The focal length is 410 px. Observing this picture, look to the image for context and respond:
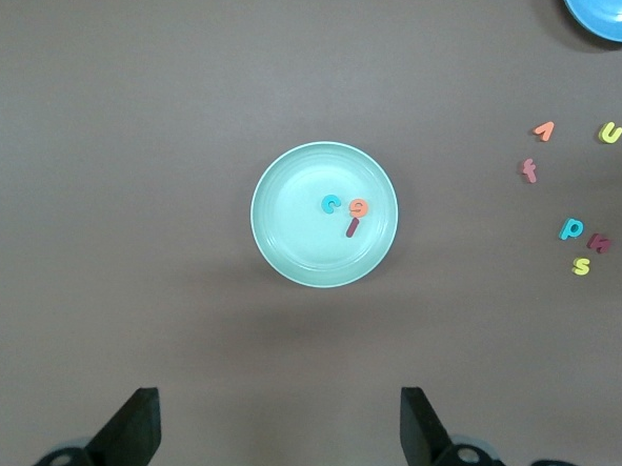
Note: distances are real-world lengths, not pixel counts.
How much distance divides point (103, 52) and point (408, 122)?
41.5cm

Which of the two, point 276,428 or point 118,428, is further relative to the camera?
point 276,428

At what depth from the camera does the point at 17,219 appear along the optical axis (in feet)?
1.875

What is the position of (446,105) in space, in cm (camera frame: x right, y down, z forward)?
(18.1, -17.0, 54.9)

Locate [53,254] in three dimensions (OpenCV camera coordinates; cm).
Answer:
(-37.2, 3.1, 58.0)

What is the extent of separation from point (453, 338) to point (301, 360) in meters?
0.228

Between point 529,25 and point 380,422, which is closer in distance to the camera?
point 529,25

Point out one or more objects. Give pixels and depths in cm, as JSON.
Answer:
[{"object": "green plate", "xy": [283, 248], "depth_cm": 56.9}]

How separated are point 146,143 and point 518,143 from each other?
0.506 m

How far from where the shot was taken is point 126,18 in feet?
1.738

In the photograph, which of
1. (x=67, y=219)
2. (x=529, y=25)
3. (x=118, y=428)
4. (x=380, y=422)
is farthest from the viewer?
(x=380, y=422)

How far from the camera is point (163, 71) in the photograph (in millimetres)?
540

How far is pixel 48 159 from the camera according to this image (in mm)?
558

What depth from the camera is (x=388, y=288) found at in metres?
0.589

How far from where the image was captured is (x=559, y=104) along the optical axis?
0.548 m

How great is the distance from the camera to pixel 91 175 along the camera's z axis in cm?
56.2

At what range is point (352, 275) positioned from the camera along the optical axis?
1.857 feet

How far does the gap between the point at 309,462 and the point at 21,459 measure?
460 millimetres
